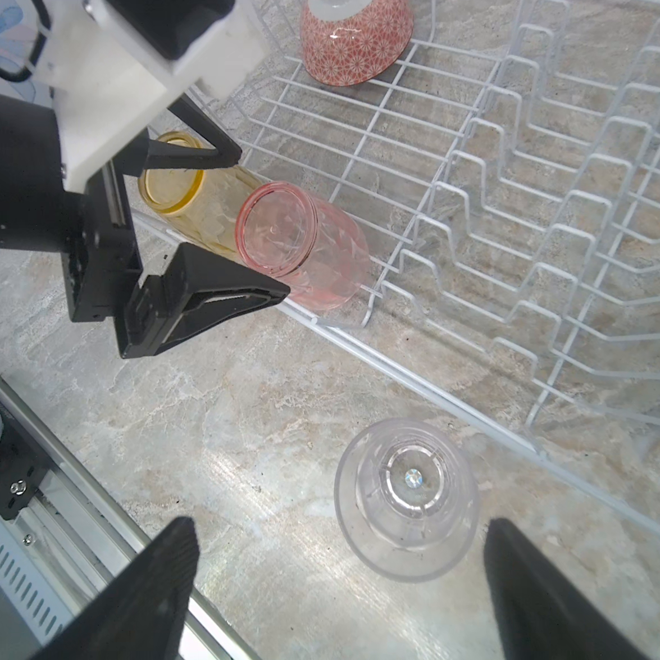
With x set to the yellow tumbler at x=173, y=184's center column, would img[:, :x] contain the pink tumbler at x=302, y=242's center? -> No
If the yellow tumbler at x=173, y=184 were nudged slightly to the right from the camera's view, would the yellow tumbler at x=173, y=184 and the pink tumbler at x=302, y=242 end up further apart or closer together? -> Closer together
